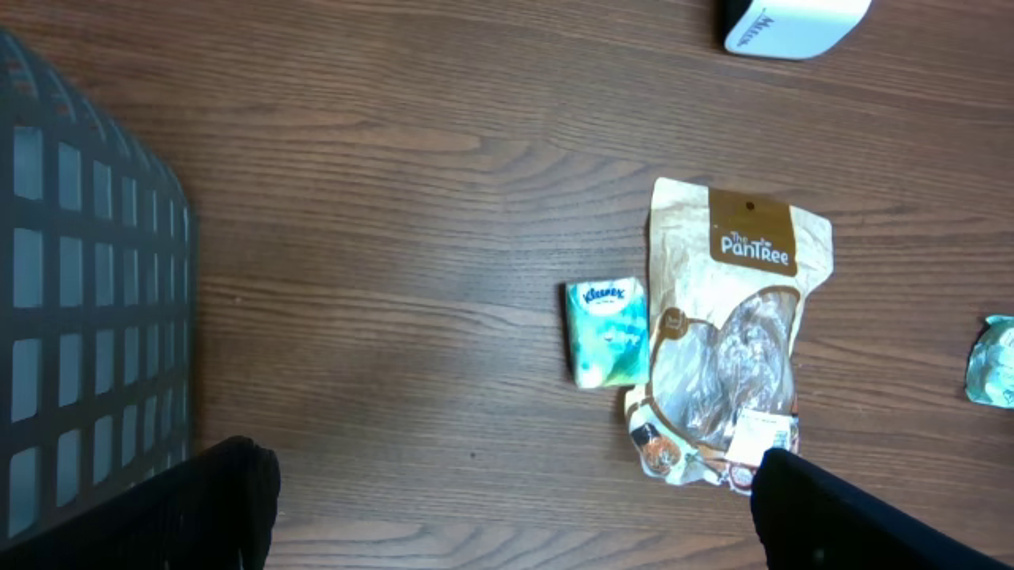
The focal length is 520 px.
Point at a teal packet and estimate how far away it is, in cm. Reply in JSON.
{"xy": [607, 303], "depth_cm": 36.0}
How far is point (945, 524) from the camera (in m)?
0.430
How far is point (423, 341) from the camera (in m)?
0.373
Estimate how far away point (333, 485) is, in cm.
36.2
